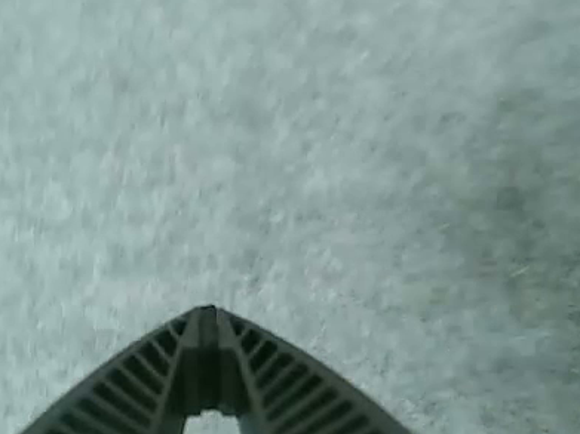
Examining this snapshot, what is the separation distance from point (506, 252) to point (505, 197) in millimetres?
27

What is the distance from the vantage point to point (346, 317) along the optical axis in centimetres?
32.6

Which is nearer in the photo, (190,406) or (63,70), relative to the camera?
(190,406)

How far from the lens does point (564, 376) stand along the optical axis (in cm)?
30.6

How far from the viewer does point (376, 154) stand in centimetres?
34.5

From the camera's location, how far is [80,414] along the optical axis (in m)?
0.097

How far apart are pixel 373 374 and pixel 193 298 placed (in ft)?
0.314

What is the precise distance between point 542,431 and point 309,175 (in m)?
0.160

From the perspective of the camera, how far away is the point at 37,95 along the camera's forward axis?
0.382 meters

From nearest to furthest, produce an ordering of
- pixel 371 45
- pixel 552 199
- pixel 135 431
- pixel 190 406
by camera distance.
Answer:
pixel 135 431 → pixel 190 406 → pixel 552 199 → pixel 371 45

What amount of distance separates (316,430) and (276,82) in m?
0.285

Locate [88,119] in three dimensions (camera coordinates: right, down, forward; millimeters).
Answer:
(-114, -55, 374)

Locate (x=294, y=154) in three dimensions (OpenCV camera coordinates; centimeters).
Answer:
(0.2, -3.3, 35.0)

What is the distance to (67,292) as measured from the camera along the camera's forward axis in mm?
349

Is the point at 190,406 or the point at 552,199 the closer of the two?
the point at 190,406

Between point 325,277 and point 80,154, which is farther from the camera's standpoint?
point 80,154

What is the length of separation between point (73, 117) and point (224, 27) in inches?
3.94

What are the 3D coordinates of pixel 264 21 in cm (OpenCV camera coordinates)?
(-1.4, -10.9, 37.2)

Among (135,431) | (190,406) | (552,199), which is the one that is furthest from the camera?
(552,199)

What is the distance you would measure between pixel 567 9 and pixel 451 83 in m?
0.069

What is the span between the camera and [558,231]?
32.2 cm

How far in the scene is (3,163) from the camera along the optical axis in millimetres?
374

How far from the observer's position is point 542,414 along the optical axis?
11.96 inches
